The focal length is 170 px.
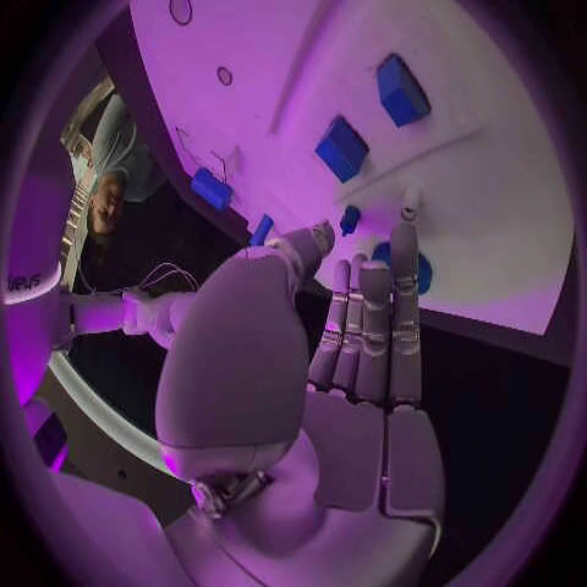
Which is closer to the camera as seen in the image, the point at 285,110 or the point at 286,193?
the point at 285,110

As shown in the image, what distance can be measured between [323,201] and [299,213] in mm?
47

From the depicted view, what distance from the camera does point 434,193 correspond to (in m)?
0.07

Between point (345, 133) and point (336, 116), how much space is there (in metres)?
0.01

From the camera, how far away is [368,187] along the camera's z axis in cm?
9.7

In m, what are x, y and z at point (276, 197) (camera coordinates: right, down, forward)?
(-0.022, -0.087, 0.175)

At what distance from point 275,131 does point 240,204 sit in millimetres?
176

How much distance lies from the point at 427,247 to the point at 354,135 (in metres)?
0.09

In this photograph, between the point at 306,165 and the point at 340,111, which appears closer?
the point at 340,111

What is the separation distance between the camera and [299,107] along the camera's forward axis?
7.1 centimetres

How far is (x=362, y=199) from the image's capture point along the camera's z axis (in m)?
0.11

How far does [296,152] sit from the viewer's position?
0.340ft

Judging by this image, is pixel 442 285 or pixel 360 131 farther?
pixel 442 285

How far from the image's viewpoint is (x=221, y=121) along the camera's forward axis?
108 millimetres

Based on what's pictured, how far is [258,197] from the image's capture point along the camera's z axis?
0.20 m

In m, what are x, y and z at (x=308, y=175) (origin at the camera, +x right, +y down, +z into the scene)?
(0.010, -0.074, 0.118)

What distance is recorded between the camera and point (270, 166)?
0.14 metres

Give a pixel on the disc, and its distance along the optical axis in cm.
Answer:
(421, 270), 11.4 cm
